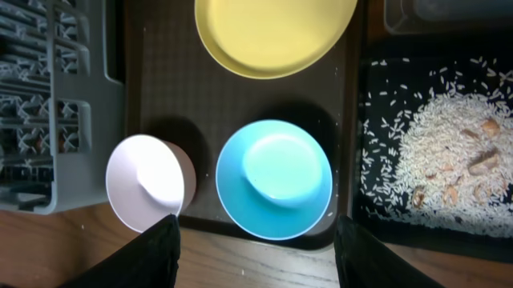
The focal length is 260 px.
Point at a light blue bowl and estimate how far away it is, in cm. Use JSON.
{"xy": [273, 170], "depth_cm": 30.1}
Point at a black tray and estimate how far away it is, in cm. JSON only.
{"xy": [431, 52], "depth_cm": 25.0}
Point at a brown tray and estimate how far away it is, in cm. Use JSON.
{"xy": [193, 101], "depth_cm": 33.9}
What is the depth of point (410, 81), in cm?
25.8
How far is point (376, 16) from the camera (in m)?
0.26
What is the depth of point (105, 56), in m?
0.35
